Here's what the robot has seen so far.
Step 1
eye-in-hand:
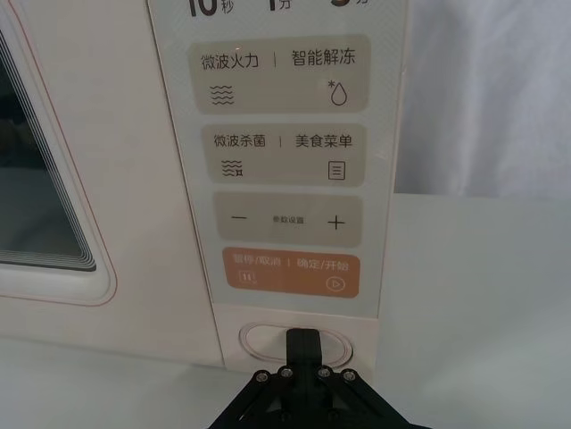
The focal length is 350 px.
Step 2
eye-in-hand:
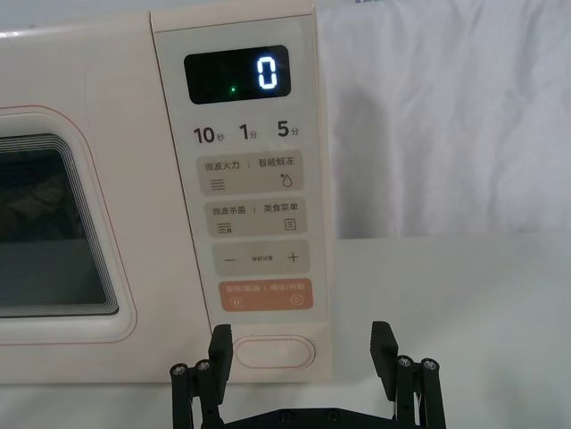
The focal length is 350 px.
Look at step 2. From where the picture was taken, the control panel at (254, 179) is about 195 millimeters away.
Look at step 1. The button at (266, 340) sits 177 millimeters from the camera.
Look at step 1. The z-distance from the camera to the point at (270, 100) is 116 millimeters.
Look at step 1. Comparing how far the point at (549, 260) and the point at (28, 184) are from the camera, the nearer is the point at (28, 184).
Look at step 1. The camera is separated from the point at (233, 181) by 134 millimeters.
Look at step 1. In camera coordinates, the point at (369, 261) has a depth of 141 millimeters.
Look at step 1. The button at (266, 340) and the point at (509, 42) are 402 millimeters apart.
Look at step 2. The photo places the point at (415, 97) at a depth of 487 millimeters.
